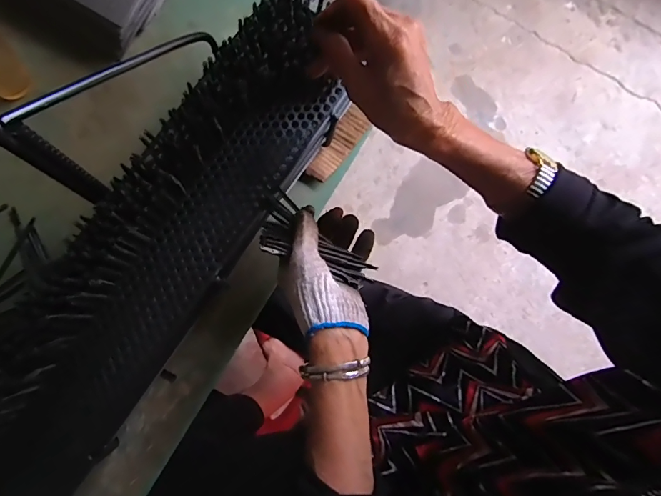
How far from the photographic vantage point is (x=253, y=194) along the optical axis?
421 millimetres

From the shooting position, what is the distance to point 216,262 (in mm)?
395

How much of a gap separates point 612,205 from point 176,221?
407mm

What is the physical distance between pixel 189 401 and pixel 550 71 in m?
1.412

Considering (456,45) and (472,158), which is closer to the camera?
(472,158)

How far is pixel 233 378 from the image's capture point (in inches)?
39.02

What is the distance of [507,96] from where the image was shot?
1.294 metres

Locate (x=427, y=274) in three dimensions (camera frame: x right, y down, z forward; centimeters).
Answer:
(26.2, 7.5, 115.9)

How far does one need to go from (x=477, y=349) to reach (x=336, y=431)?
0.686 feet

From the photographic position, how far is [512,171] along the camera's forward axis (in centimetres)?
36.7

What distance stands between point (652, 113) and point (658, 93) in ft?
0.320

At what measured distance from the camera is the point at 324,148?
0.515 meters

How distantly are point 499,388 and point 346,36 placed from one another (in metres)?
0.355

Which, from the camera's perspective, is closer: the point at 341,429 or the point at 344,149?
the point at 341,429

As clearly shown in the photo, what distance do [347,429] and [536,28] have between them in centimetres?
147.2

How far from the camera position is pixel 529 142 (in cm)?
126.2

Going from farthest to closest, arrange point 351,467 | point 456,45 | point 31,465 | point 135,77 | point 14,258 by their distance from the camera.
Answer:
1. point 456,45
2. point 135,77
3. point 14,258
4. point 31,465
5. point 351,467

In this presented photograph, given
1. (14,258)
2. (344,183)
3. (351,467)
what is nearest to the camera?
(351,467)

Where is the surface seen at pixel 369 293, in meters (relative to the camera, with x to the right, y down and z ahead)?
(0.049, 0.064, 0.563)

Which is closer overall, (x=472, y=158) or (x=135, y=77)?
(x=472, y=158)

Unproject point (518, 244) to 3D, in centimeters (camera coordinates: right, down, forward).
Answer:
(18.1, -0.2, 42.1)

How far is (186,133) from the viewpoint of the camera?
0.369 meters

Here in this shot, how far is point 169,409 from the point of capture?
0.448 metres
